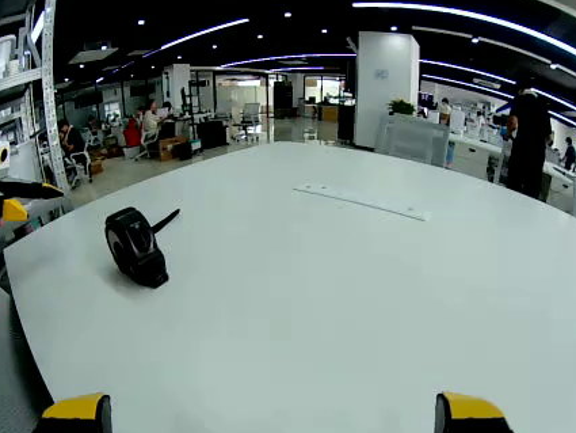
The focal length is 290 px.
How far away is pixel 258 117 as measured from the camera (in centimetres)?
559.4

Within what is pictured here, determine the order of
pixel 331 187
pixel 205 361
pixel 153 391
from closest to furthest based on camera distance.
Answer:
1. pixel 153 391
2. pixel 205 361
3. pixel 331 187

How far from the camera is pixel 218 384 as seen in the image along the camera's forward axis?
0.646ft

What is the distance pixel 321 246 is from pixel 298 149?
783 millimetres

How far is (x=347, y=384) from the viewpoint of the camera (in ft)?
0.653

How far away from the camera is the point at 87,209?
585 mm

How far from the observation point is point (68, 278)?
326 millimetres

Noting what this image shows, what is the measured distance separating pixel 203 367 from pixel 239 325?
0.198ft

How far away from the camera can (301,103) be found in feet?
19.526

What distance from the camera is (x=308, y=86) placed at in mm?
5927

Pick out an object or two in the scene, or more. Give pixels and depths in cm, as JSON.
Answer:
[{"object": "tape measure", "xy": [136, 247], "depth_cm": 30.3}, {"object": "strip", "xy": [363, 201], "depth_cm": 58.2}]

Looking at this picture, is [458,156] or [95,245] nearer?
[95,245]

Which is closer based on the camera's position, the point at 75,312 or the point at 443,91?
the point at 75,312

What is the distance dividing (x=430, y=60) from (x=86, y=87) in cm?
769.4

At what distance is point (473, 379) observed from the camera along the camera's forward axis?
0.190 metres

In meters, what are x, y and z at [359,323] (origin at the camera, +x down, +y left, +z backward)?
(0.104, -0.073, -0.265)

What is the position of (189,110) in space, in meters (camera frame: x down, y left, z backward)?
(-1.980, 1.745, -4.762)

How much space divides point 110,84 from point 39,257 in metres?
6.813
